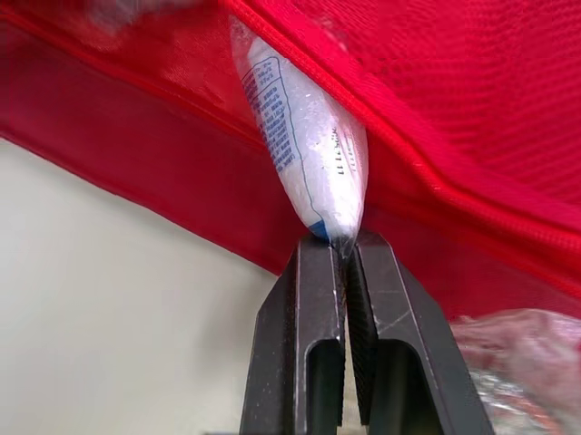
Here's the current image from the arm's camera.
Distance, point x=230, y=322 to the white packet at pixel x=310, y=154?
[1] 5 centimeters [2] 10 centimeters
1

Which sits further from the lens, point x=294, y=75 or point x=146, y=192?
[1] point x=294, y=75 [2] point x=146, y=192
2

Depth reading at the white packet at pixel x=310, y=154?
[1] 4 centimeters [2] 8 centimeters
2

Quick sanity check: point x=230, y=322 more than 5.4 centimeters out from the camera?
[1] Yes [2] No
1

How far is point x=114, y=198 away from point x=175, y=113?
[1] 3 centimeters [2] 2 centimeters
1

